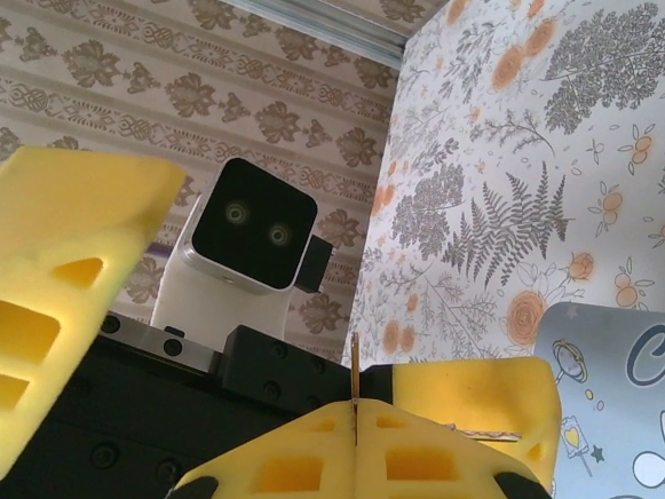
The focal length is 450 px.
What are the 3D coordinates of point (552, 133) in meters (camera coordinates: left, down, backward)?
(-0.168, -0.089, -0.333)

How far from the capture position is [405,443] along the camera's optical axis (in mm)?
72

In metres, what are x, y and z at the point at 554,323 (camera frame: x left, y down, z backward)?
(-0.101, 0.033, -0.198)

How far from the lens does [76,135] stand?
24.89 inches

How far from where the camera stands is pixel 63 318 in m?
0.066

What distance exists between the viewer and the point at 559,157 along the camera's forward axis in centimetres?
32.1

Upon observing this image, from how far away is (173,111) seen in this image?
2.196 ft

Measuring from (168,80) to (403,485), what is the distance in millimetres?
715

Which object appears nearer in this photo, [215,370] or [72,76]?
[215,370]

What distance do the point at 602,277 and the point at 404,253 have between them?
0.911 feet

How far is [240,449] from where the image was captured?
2.84 inches

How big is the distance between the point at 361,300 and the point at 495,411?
51.6 centimetres

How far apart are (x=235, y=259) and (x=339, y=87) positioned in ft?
2.107

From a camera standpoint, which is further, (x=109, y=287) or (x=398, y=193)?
(x=398, y=193)

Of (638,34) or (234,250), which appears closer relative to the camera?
(234,250)

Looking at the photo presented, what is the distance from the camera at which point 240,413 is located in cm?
13.6

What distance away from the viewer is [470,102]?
1.509 feet

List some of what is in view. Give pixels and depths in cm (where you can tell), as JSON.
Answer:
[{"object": "tin", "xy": [643, 413], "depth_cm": 15.1}, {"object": "key", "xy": [355, 362]}]
